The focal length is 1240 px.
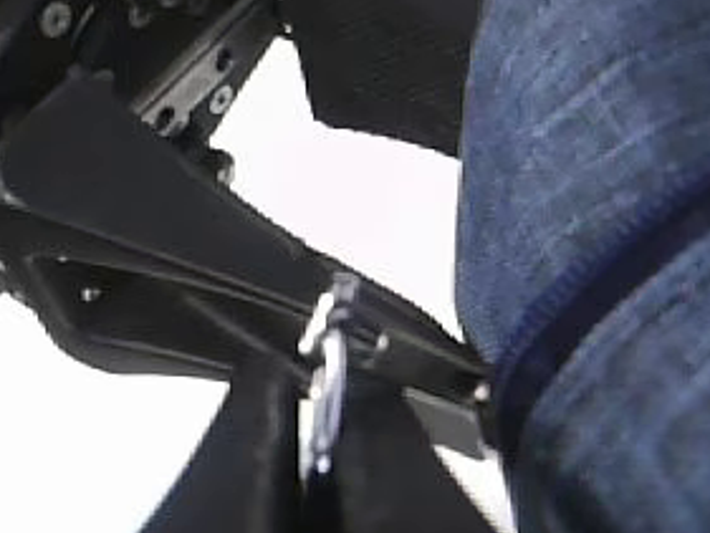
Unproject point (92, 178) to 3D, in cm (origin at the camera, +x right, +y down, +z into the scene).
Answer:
(-3.8, -1.3, 17.7)

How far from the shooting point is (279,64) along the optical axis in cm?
58.6

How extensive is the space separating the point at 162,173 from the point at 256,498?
0.094 m

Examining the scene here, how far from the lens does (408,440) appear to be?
0.100 metres

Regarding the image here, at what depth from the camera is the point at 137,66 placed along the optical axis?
209 mm

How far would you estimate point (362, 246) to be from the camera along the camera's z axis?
45.8cm

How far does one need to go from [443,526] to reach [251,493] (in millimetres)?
14

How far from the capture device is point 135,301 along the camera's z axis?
19.5 cm

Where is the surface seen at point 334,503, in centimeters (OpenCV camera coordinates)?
(-0.2, 1.8, 9.6)

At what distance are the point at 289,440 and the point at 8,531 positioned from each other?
1.251 feet

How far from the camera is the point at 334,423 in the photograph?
0.102 m

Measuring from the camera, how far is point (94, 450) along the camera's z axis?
45.8 centimetres

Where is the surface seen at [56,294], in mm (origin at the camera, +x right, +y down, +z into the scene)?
(-46, 4, 191)

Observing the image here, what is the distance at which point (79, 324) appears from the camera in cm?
19.5

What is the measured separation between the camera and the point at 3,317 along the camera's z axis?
55.7 centimetres
